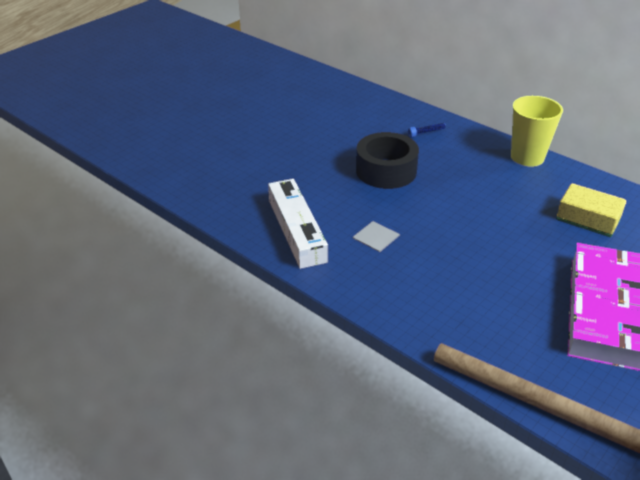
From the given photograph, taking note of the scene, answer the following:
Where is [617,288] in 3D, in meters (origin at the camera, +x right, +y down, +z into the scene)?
(0.409, 0.067, 0.994)

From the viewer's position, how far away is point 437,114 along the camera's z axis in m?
1.433

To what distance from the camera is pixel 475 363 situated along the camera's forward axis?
90.4 cm

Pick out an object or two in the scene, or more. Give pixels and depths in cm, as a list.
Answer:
- sponge [590,210]: 112.5 cm

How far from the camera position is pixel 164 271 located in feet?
7.983

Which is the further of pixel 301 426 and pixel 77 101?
pixel 301 426

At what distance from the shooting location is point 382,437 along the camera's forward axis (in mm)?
1919

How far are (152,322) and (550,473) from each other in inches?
48.37

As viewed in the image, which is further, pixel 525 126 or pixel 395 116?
pixel 395 116

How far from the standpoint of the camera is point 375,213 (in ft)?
3.889

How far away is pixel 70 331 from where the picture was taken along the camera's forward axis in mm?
2223

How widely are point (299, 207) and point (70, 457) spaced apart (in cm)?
114.3

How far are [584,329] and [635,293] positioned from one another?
4.35 inches

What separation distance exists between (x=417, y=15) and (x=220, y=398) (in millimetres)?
1146

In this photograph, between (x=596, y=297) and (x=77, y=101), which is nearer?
(x=596, y=297)

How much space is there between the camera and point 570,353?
0.945m

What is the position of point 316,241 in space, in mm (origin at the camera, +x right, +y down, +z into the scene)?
(-5, 2, 1073)

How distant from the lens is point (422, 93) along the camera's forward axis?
6.129 ft
